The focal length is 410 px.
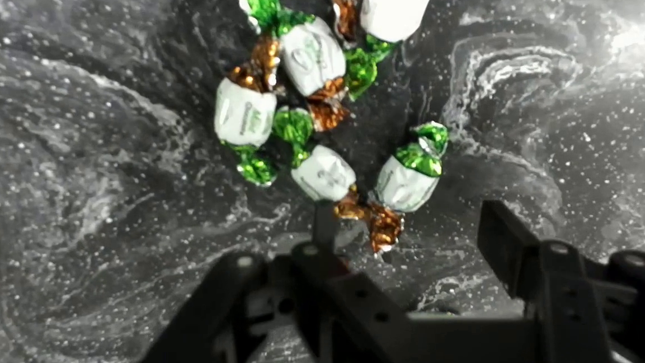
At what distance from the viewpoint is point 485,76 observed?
151 mm

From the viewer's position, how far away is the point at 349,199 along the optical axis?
0.168 meters

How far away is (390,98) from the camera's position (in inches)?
6.11

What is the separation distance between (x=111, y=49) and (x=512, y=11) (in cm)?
14.2

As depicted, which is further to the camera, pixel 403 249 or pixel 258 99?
pixel 403 249

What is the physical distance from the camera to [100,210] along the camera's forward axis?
18.0cm

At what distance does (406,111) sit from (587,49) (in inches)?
2.66

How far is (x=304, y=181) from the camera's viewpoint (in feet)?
0.529

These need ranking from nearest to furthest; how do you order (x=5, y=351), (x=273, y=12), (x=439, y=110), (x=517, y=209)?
(x=273, y=12)
(x=439, y=110)
(x=517, y=209)
(x=5, y=351)

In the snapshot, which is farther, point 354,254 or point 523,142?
point 354,254

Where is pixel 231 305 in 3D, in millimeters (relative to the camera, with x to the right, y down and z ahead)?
(-22, 29, 98)

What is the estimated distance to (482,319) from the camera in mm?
96

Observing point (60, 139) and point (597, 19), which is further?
point (60, 139)

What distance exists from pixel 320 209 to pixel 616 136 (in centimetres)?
12.2

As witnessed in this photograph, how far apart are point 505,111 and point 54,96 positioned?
0.563 feet

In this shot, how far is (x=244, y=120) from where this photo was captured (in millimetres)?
144

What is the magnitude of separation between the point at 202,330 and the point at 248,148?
77 millimetres

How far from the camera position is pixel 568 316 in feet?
0.281

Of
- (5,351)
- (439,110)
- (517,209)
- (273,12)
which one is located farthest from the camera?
(5,351)

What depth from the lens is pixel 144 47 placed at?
0.483 ft

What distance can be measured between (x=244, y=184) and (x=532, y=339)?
12.0 centimetres

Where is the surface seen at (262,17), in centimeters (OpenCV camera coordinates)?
(-1.9, -5.2, 13.0)

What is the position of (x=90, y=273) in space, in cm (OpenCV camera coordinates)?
(-10.9, 4.3, 19.6)
